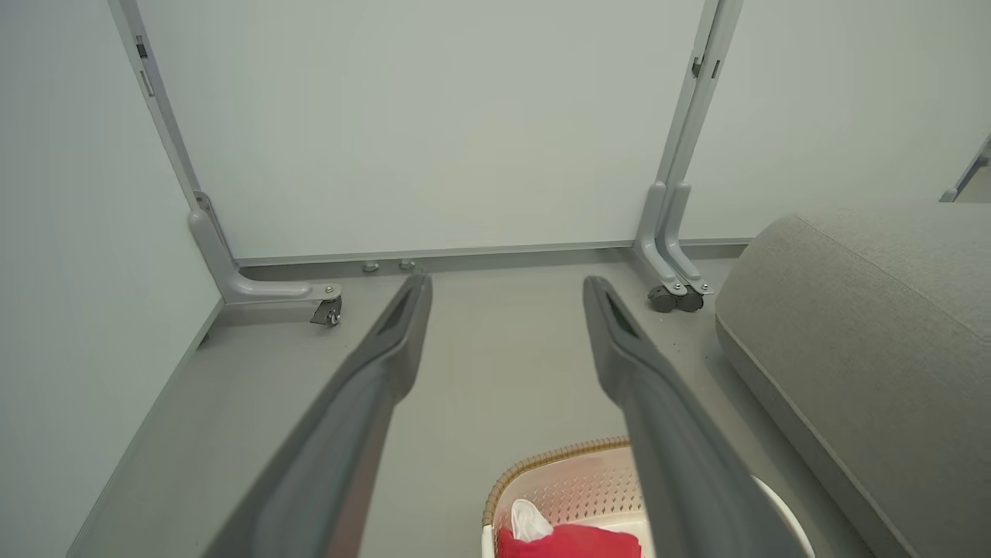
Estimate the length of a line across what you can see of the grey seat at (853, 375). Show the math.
Real size ≈ 42.6 cm
Endpoints: (853, 208), (853, 525)
Size in pixels = 525 − 208 = 317 px
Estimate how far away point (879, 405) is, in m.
0.416
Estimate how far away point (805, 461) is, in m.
0.540
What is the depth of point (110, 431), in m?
0.429
